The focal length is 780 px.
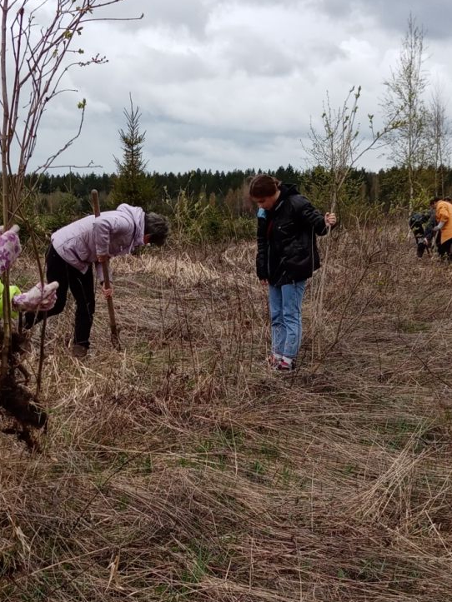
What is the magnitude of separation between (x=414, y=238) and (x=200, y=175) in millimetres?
40743

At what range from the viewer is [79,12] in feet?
9.55

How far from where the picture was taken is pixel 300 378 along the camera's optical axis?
5.90 meters

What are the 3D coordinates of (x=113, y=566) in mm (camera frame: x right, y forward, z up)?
(-433, 2875, -1022)

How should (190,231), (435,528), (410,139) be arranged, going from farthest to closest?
(410,139) → (190,231) → (435,528)

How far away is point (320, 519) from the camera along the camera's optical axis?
344 centimetres

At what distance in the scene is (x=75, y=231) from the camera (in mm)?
5851

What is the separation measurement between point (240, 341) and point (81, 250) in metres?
1.60

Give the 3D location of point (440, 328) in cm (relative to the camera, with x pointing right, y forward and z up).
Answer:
(217, 820, -31)

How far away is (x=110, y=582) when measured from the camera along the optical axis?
2.79 m

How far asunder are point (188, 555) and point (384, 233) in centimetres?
1131

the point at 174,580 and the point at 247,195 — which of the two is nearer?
the point at 174,580

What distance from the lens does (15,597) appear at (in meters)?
2.69

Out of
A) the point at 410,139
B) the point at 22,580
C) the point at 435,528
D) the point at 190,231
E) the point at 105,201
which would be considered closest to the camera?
the point at 22,580

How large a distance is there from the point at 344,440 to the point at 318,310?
114 inches

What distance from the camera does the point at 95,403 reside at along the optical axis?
4.84 m

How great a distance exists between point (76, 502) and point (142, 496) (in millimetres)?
305

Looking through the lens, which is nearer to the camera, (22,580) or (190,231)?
(22,580)

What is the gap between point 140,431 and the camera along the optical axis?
455 centimetres

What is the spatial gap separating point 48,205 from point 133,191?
47.3 feet

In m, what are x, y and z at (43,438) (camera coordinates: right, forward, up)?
(-0.97, 4.02, -0.73)

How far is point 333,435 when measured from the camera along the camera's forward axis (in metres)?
4.72

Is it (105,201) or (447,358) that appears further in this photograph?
(105,201)
